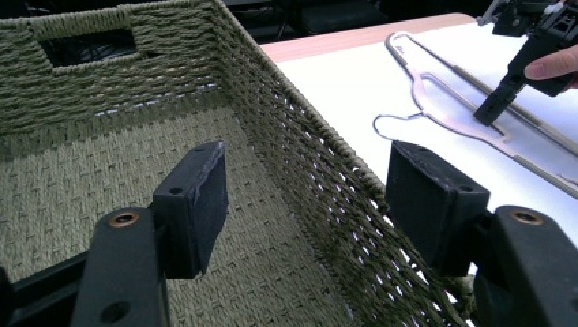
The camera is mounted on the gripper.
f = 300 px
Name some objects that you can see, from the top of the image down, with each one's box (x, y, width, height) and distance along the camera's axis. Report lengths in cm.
- green woven basket: [0, 0, 472, 326], 25.1 cm
- clothes hanger: [372, 33, 206, 166], 39.8 cm

